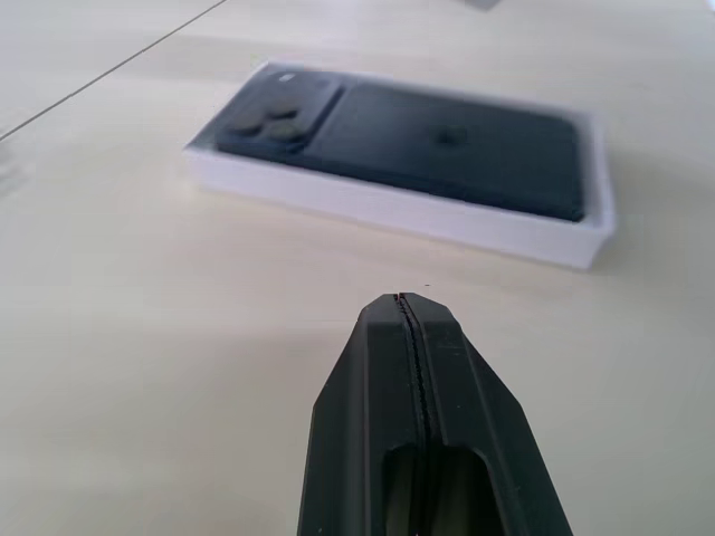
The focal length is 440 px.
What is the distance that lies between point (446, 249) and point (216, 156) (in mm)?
102

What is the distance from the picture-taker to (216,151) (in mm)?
185

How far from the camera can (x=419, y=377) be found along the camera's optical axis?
66 mm

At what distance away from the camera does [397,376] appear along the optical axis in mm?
66

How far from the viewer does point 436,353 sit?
2.74 inches

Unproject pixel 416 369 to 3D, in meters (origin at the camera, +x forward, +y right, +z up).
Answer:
(0.067, 0.009, -0.015)

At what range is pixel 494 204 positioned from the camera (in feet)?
0.538

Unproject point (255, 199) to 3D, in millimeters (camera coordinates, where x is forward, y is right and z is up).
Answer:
(198, -46, 32)

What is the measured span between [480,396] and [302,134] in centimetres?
14.7

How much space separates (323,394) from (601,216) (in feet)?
0.471

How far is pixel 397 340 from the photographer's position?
0.237ft

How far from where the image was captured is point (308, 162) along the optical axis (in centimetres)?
17.5

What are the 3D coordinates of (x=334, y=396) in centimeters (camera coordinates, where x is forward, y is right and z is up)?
(6.8, -0.4, -2.0)

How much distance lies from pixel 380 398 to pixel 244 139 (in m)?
0.149

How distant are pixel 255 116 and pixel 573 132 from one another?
0.141m

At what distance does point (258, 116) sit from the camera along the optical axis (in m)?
0.192

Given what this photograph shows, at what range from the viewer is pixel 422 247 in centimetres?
17.9
